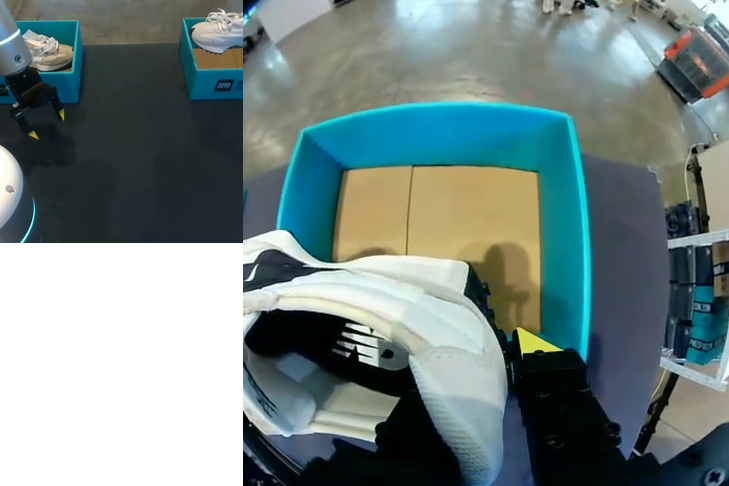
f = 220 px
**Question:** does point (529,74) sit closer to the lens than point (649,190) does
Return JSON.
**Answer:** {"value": false}

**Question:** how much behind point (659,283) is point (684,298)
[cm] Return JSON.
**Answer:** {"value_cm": 49.9}

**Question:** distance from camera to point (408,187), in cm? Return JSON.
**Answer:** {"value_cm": 33.8}

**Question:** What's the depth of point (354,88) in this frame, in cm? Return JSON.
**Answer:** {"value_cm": 123.2}

